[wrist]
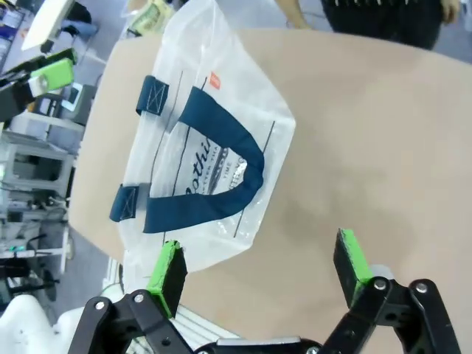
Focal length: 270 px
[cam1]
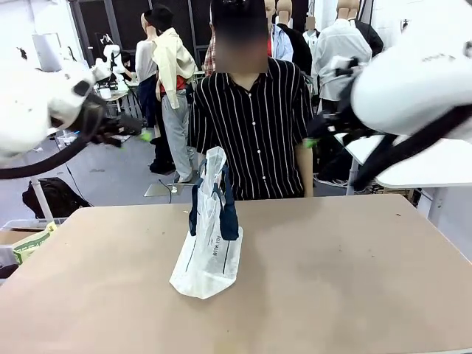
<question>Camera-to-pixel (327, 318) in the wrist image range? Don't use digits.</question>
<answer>thirty-nine centimetres</answer>
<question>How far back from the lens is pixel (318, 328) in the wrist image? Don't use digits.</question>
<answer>thirty-nine centimetres</answer>
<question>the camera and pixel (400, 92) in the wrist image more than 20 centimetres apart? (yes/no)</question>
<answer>yes</answer>
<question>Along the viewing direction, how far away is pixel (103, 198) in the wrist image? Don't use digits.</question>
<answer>sixty-two centimetres</answer>
